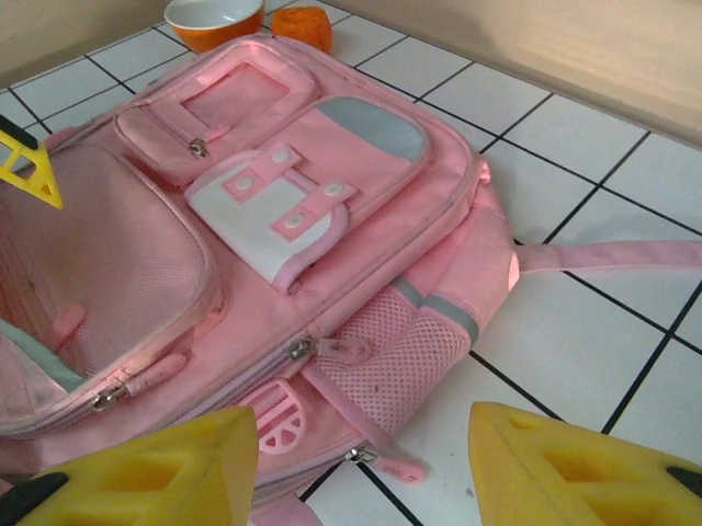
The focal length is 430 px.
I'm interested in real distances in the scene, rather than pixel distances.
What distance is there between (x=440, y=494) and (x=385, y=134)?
23.7cm

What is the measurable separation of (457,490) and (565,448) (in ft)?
0.636

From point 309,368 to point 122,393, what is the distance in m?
0.095

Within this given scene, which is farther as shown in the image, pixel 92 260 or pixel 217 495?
pixel 92 260

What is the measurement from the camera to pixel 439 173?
0.299m

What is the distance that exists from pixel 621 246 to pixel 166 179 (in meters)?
0.346

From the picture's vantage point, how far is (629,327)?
28.8cm

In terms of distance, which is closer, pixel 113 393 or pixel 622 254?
pixel 113 393

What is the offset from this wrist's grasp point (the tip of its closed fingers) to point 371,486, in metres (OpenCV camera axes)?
(0.009, 0.088, 0.148)

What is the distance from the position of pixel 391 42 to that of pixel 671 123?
319 millimetres

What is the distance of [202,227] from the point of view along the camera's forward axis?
288 millimetres

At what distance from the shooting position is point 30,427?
200 millimetres

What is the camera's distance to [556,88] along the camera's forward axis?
46.1 cm

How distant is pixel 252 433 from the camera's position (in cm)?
9.1

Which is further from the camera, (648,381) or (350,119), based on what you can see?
(350,119)

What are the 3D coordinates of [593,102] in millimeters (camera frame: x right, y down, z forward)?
(251, -170, 442)

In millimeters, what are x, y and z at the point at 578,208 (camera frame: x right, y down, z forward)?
(187, -48, 354)

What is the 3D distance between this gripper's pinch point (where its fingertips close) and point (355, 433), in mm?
146

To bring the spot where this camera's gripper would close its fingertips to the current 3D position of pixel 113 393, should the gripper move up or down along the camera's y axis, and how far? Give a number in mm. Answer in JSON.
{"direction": "down", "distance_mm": 27}

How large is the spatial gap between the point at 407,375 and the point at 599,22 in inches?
15.76

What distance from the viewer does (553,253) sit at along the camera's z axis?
32.6 cm

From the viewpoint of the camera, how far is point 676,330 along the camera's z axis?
0.284 meters

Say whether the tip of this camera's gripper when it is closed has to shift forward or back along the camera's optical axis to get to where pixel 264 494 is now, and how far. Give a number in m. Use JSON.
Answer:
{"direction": "forward", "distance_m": 0.127}

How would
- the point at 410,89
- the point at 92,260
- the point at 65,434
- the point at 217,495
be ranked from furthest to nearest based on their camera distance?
the point at 410,89 → the point at 92,260 → the point at 65,434 → the point at 217,495

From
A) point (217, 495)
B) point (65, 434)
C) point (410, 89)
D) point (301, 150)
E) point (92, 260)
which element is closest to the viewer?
point (217, 495)

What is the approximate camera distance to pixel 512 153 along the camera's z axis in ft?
1.304

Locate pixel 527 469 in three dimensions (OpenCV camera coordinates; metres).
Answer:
(0.026, 0.030, 0.063)
